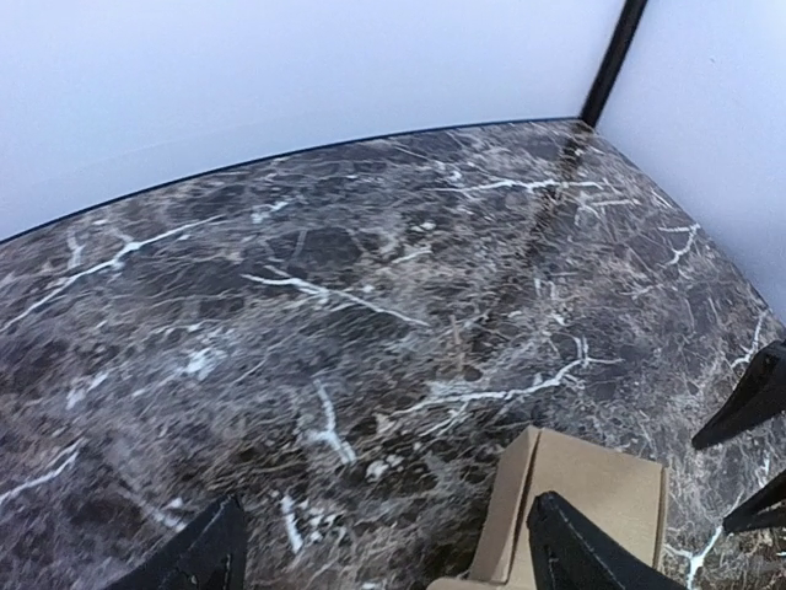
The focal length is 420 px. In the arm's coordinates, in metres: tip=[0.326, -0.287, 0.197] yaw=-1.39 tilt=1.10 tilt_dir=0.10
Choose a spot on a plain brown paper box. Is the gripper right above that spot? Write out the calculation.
Plain brown paper box: at (620, 491)
Where the gripper would land: (349, 559)
Gap right in the image ~ 0.167 m
Gap up in the image ~ 0.023 m
Image right, in the arm's axes = (cos(yaw), sin(yaw)) = (cos(-1.39), sin(-1.39)) = (0.180, -0.984)
Image up, in the arm's axes = (-sin(yaw), cos(yaw)) = (0.984, 0.180)
Move = gap right * image right + gap up * image up = 0.167 * (0.180, -0.984) + 0.023 * (0.984, 0.180) = (0.053, -0.160) m
Target = tip + move = (0.326, -0.287) + (0.053, -0.160) = (0.379, -0.447) m
Length of the move = sqrt(0.053**2 + (-0.160)**2) = 0.169 m
Lined up (within 0.02 m)? 0.169 >= 0.02, so no
